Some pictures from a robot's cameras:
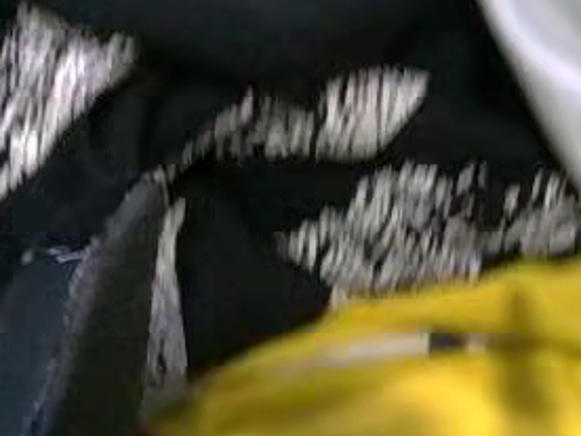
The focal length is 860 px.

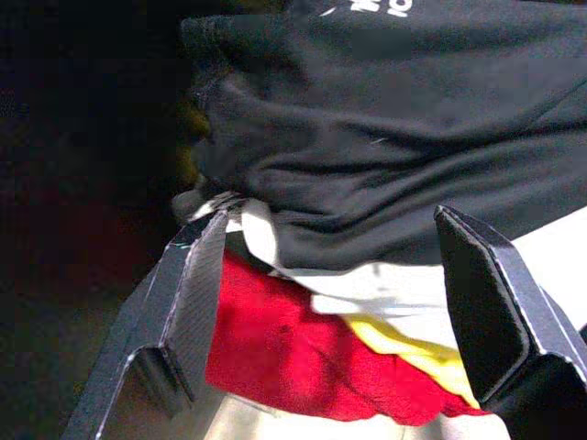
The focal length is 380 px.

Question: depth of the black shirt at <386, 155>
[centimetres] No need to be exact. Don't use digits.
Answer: Sixteen centimetres

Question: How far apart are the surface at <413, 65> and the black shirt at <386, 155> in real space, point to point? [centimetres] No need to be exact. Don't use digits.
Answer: Four centimetres

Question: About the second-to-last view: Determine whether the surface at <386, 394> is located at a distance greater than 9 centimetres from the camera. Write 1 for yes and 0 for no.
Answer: 1

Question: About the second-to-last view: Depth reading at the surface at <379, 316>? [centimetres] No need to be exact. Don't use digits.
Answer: Nineteen centimetres

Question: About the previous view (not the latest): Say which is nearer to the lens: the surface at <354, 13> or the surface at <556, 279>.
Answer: The surface at <354, 13>

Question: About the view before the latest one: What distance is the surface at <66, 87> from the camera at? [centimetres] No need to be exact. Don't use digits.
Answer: Sixteen centimetres

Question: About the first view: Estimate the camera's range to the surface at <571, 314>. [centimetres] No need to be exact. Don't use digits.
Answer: Nineteen centimetres

